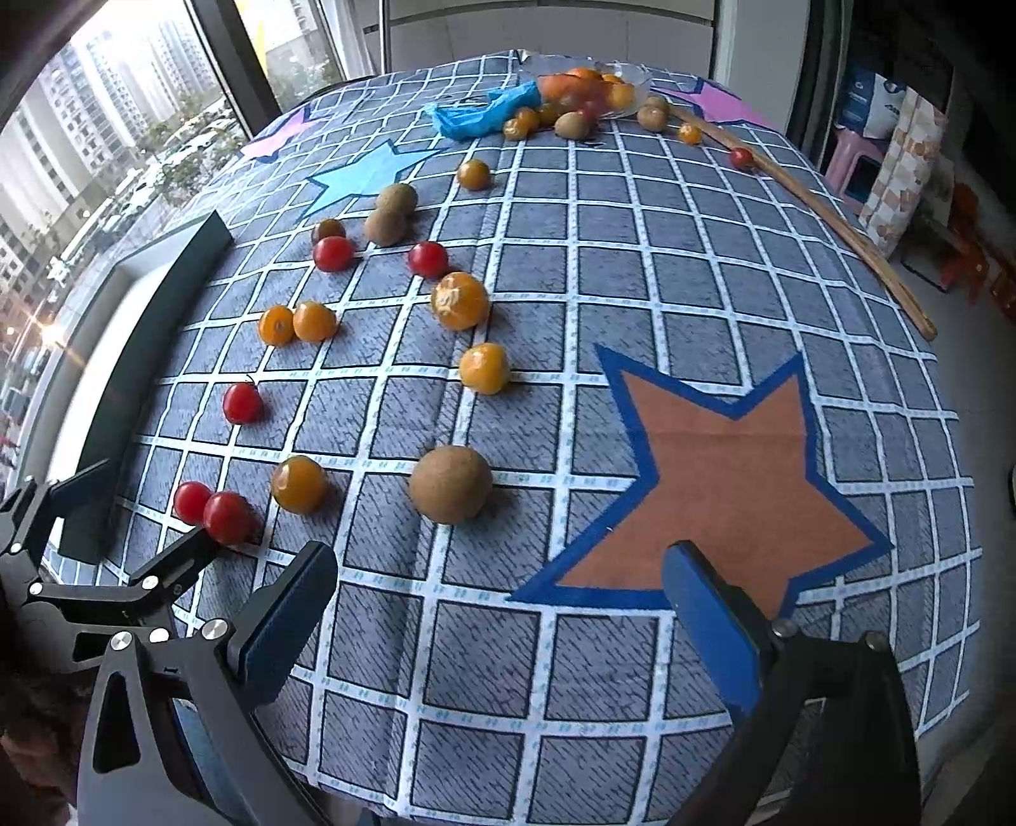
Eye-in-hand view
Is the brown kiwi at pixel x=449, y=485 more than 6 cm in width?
No

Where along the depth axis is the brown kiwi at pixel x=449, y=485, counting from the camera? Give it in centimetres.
12.0 cm.

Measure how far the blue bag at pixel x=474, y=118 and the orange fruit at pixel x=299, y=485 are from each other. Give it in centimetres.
roughly 30.1 cm

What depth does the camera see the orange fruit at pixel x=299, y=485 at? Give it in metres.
Roughly 0.130 m.

